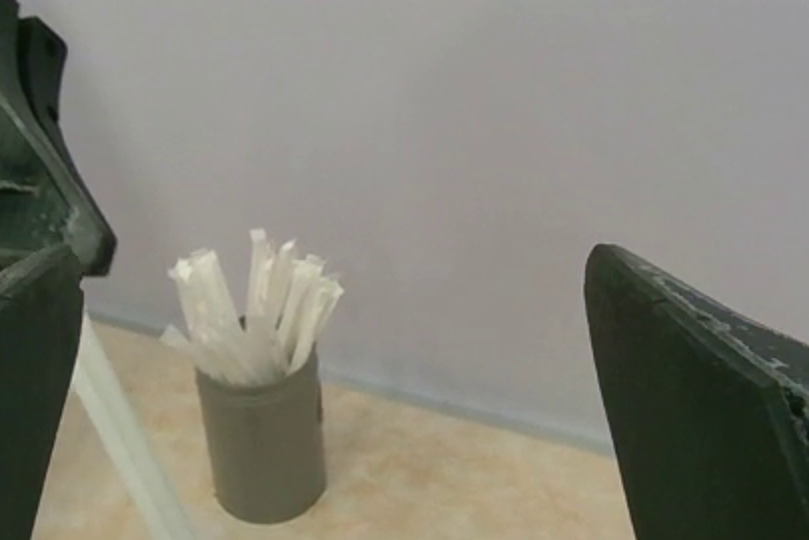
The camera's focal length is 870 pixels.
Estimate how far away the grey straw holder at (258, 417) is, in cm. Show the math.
True span ~ 10.2 cm
Edges: (208, 453), (322, 433)
Apparent span = sqrt((322 - 208)**2 + (453 - 433)**2) = 116 px
Depth = focal length * true span / apparent span = 870 * 10.2 / 116 = 76.5 cm
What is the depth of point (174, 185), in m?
0.978
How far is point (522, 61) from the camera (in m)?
0.753
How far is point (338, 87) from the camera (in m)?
0.841
